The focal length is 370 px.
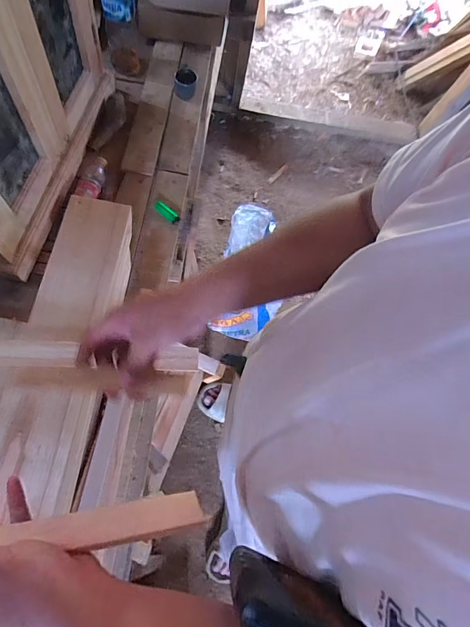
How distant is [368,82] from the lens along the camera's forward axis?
6.309 feet

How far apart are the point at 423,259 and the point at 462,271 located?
1.01 inches

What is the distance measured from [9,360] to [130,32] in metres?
0.945

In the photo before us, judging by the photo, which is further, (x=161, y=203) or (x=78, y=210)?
(x=161, y=203)

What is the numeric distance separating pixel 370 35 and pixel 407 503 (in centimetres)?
252.5

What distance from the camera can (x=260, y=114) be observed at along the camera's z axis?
5.598 feet

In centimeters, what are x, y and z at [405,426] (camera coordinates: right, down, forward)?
(9.5, 6.0, 24.0)

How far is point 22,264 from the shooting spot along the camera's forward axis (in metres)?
0.748

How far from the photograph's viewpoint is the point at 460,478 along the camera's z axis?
209 millimetres

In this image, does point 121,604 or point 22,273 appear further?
point 22,273

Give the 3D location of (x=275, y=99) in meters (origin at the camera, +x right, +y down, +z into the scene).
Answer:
(0.212, -1.136, 1.831)

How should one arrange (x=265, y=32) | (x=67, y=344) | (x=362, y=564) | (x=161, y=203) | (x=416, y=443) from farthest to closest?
1. (x=265, y=32)
2. (x=161, y=203)
3. (x=67, y=344)
4. (x=362, y=564)
5. (x=416, y=443)

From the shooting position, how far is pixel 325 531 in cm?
31.0

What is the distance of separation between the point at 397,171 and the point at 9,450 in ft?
1.918

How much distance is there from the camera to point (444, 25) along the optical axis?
1.935m

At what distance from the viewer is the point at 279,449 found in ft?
1.144

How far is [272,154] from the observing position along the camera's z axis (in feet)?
5.558

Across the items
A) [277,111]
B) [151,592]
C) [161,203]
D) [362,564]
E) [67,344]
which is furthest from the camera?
[277,111]

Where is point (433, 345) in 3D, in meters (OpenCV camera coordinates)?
(0.112, 0.014, 0.236)

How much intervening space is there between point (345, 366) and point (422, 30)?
99.98 inches

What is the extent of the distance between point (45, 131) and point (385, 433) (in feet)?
2.635

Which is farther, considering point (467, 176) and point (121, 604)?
point (121, 604)

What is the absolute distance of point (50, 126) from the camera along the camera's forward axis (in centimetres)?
71.1
